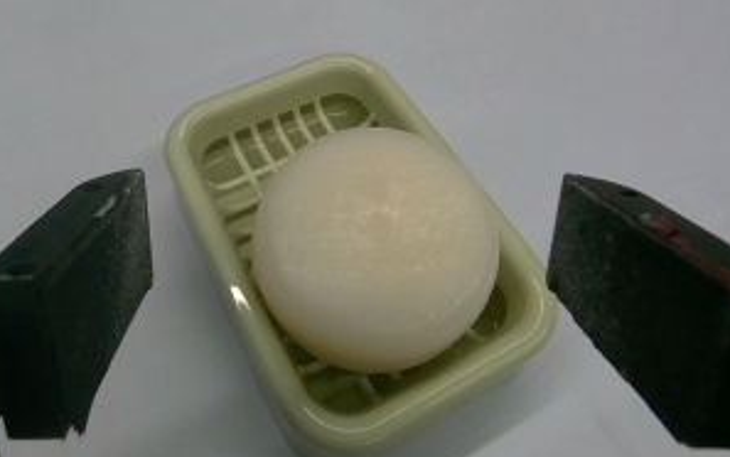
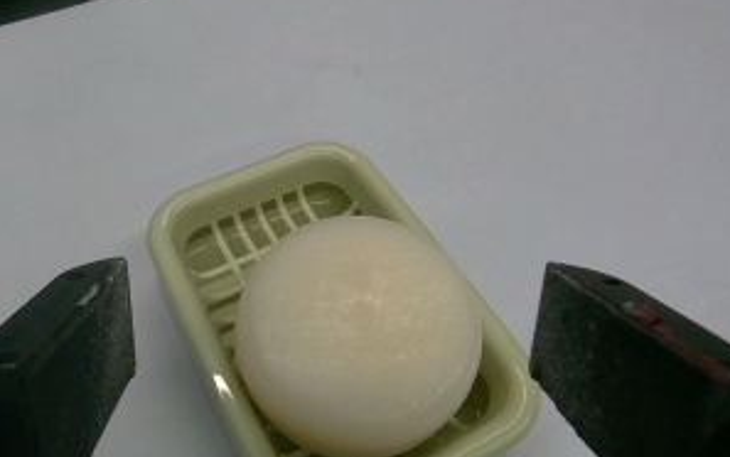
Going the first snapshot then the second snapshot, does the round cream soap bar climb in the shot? no
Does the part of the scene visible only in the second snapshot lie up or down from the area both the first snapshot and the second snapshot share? up
